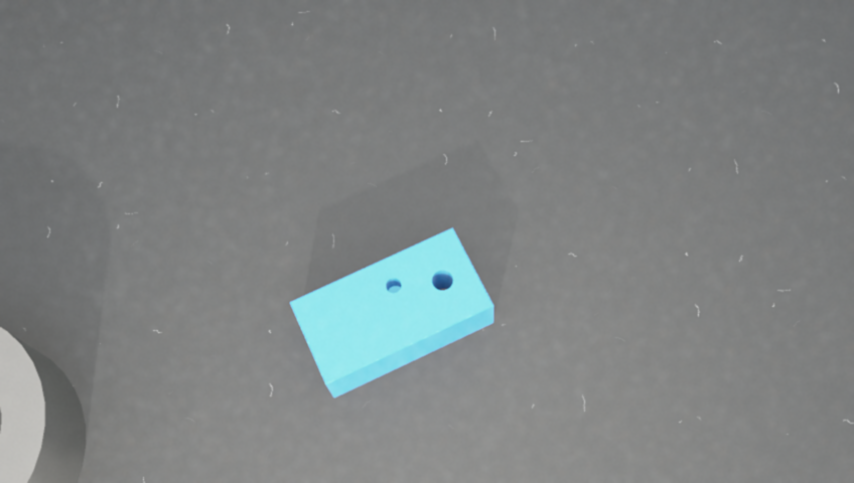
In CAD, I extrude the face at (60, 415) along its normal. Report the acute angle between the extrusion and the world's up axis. 90°.
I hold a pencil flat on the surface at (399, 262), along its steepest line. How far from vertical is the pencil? 90°.
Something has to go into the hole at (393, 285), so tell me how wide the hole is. 8 mm.
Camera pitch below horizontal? 68°.
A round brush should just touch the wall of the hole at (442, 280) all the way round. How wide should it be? 10 mm.
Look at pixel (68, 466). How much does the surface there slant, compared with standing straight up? 0°.
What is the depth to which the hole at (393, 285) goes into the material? 12 mm.
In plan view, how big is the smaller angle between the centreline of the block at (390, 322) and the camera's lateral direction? 25°.
